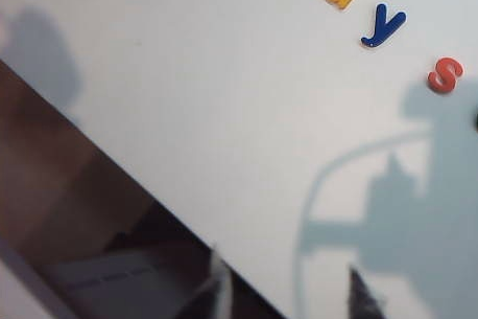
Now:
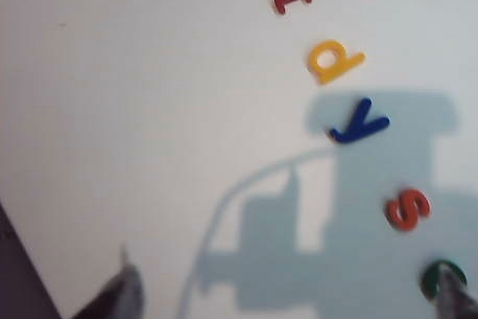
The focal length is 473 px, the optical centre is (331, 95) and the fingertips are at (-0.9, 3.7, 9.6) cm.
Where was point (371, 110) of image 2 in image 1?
[388, 11]
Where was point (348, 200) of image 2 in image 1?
[394, 87]
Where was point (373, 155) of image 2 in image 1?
[402, 45]
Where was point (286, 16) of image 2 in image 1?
out of view
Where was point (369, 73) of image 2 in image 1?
out of view
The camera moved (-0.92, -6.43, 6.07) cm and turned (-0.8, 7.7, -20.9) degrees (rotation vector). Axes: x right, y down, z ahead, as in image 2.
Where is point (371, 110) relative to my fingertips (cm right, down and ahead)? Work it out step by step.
Match in image 1: (388, 11)
Lens distortion: small
Corrected for the turn = (388, 11) rotated by (0.8, -7.7, 20.9) degrees = (353, 20)
Disparity in y = 20 - 110 = -90 px
Pixels from centre = 20 - 95 = -75 px
Depth = (focal length * move down - pixels from centre * move ahead) / disparity = (473 * (-6.43) - (-75) * 6.07) / (-90) = (-3041.39 - (-455.25)) / (-90) = -2586.14 / (-90) = 28.7 cm
Right of the camera = (x - centre x) * depth / focal length = (371 - 331) * 28.7 / 473 = 2.4 cm
Down from the camera = (y - centre y) * depth / focal length = (110 - 95) * 28.7 / 473 = 0.9 cm
From the fingertips = (right, down, depth) - fingertips = (2.4, 0.9, 28.7) - (-0.9, 3.7, 9.6) = (3.3, -2.8, 19.1) cm
Between the fingers? no
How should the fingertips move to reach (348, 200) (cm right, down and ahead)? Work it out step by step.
Match in image 1: (394, 87)
Lens distortion: small
Corrected for the turn = (394, 87) rotated by (0.8, -7.7, 20.9) degrees = (331, 92)
Disparity in y = 92 - 200 = -108 px
Pixels from centre = 92 - 95 = -3 px
Depth = (focal length * move down - pixels from centre * move ahead) / disparity = (473 * (-6.43) - (-3) * 6.07) / (-108) = (-3041.39 - (-18.21)) / (-108) = -3023.18 / (-108) = 28.0 cm
Right of the camera = (x - centre x) * depth / focal length = (348 - 331) * 28.0 / 473 = 1.0 cm
Down from the camera = (y - centre y) * depth / focal length = (200 - 95) * 28.0 / 473 = 6.2 cm
From the fingertips = (right, down, depth) - fingertips = (1.0, 6.2, 28.0) - (-0.9, 3.7, 9.6) = (1.9, 2.5, 18.4) cm
Between the fingers? no
